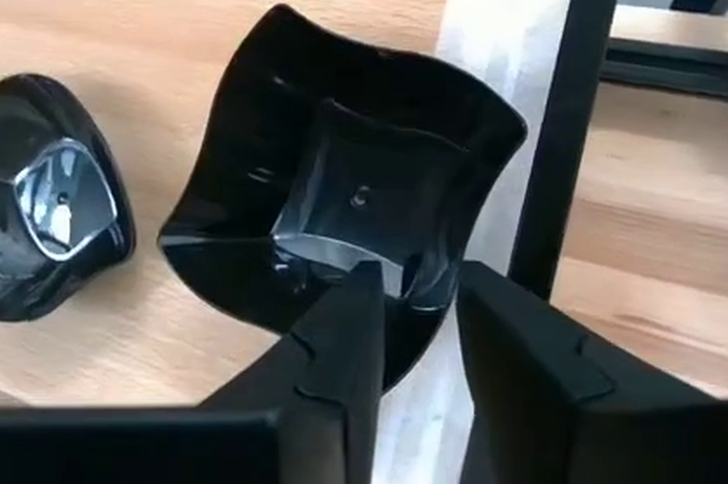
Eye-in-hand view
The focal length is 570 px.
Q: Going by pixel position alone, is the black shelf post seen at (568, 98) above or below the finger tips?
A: above
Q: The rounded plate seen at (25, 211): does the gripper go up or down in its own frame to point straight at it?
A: down
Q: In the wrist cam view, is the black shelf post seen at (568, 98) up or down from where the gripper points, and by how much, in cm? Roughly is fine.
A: up by 3 cm
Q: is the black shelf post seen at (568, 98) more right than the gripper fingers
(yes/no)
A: yes
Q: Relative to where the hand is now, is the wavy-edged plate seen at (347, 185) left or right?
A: left
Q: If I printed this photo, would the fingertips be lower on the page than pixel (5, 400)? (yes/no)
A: no
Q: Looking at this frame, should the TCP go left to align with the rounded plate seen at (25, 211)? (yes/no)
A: yes
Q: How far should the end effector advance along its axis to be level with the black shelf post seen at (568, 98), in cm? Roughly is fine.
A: 4 cm
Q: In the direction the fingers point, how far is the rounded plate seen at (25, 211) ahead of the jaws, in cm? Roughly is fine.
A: 9 cm
